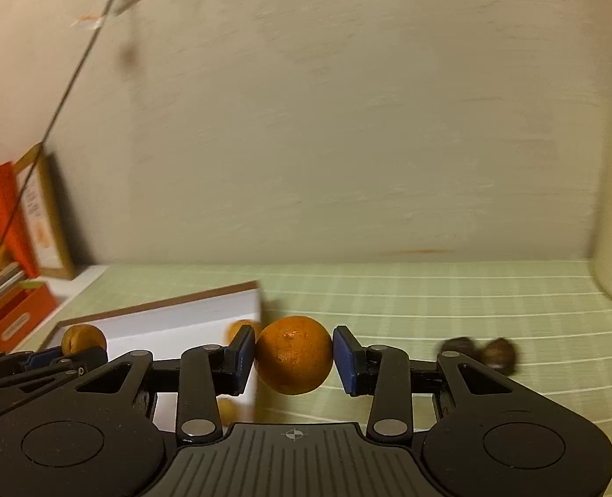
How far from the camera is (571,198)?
0.322 meters

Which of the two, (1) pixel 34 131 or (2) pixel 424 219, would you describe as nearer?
(2) pixel 424 219

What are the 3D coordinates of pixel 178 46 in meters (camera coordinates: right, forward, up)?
(-0.188, 0.396, 0.304)

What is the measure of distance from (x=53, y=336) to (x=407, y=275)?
0.507 m

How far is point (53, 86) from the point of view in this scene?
502 millimetres

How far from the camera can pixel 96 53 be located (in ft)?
1.430

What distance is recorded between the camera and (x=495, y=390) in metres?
0.069

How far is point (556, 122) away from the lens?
0.289 meters

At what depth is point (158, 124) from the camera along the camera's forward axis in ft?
1.551

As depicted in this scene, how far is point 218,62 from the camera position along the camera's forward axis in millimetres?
395

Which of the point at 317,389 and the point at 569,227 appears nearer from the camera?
the point at 317,389

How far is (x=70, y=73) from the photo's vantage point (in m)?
0.473

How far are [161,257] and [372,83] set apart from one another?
0.502m

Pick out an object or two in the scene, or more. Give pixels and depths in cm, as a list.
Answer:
- green-checked counter (448, 302): 33.7 cm
- orange (294, 355): 12.5 cm

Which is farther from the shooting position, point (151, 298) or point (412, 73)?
point (151, 298)

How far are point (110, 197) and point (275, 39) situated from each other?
0.464 m

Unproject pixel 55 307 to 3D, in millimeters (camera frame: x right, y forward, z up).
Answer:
(-520, 529, -122)

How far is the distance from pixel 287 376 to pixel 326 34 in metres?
0.379
